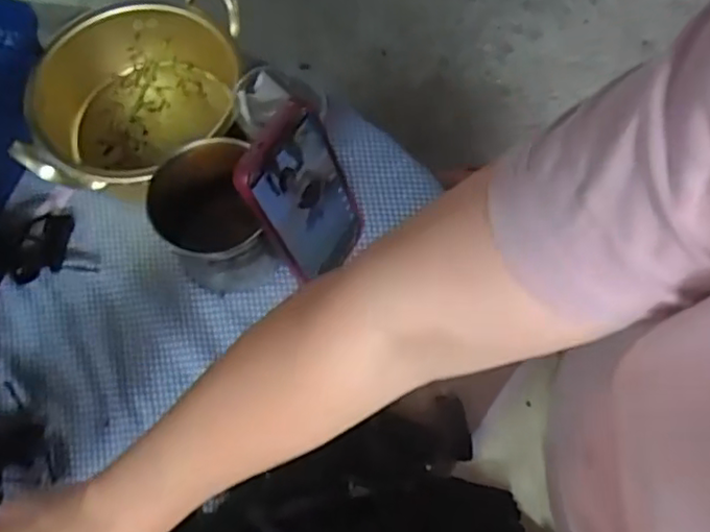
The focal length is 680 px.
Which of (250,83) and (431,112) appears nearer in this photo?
(250,83)

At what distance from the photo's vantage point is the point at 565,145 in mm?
235

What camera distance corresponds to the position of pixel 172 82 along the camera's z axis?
62.6 centimetres

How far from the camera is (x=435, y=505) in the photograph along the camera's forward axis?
1.500 ft

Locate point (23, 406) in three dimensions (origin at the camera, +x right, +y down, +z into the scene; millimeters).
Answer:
(-251, 106, 507)

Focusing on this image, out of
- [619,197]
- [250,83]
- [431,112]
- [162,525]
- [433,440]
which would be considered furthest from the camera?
[431,112]

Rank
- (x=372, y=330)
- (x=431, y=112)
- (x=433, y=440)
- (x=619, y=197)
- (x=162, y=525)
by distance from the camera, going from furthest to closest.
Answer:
1. (x=431, y=112)
2. (x=433, y=440)
3. (x=162, y=525)
4. (x=372, y=330)
5. (x=619, y=197)

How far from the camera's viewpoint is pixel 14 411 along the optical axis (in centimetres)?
50.4

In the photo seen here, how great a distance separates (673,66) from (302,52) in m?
1.481

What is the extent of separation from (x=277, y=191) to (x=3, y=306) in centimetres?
27.1

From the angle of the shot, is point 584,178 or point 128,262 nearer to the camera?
point 584,178

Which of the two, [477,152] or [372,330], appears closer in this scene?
[372,330]

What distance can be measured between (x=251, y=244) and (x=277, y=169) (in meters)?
0.071

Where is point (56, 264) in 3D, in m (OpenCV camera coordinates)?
(-0.253, -0.001, 0.567)

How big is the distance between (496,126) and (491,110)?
0.042 metres

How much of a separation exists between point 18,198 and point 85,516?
337 mm

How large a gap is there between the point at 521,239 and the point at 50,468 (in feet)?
1.331

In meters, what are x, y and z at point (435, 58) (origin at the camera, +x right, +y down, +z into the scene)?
(0.203, -0.521, 1.702)

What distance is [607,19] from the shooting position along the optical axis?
161.9 centimetres

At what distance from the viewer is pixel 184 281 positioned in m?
0.545

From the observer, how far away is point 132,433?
506 mm

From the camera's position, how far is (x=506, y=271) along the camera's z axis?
0.818 ft

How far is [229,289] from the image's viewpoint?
544 millimetres
